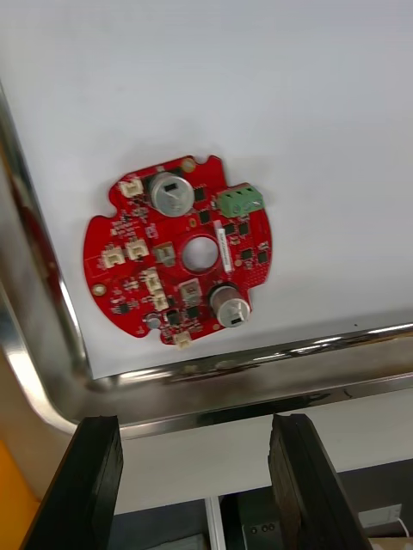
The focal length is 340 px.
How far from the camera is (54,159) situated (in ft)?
0.477

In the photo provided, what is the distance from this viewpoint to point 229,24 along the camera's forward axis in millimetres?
132

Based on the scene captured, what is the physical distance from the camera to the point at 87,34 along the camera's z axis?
0.128 meters

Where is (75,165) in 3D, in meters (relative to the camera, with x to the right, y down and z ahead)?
(-0.054, -0.044, 0.147)

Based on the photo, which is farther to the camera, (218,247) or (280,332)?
(280,332)

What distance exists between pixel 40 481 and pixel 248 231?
213mm

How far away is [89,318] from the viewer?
7.05 inches

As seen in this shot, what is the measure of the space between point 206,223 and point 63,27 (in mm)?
95

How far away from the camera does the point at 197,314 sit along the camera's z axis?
17.3 cm

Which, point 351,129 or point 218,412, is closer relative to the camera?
point 351,129

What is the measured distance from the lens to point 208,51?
0.442 ft

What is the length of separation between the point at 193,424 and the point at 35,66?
0.587 feet

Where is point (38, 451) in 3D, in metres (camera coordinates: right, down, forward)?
(-0.100, 0.116, 0.209)

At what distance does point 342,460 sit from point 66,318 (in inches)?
9.34

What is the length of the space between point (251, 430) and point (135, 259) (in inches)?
6.22

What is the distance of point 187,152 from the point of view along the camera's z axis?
0.150 meters

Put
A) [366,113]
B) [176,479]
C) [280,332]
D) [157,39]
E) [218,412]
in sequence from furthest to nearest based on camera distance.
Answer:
[176,479], [280,332], [218,412], [366,113], [157,39]

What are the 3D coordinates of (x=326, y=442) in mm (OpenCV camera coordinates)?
(96, 132, 251)

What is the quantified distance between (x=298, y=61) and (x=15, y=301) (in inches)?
6.21

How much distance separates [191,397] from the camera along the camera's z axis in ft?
0.599

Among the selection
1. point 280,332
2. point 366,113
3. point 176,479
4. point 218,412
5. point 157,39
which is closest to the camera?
point 157,39

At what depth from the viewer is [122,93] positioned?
5.41 inches
